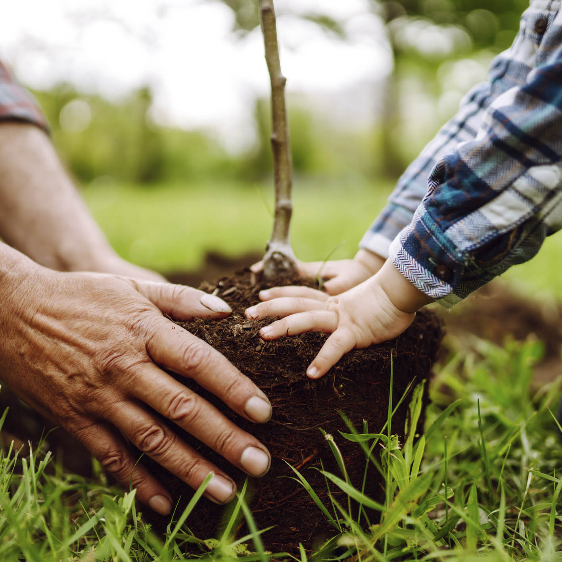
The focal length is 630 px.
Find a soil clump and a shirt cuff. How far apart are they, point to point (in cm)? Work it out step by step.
Soil clump: at (302, 413), depth ≈ 39.4 cm
Shirt cuff: at (431, 261), depth ≈ 37.4 cm
Offset across the image ≈ 12.2 cm
Depth offset = 39.4 - 37.4 = 2.0 cm
Distance = √(offset across the image² + depth offset²) = √(12.2² + 2.0²) = 12.4 cm
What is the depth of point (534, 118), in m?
0.35
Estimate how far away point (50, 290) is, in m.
0.42
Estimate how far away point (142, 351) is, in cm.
38.7
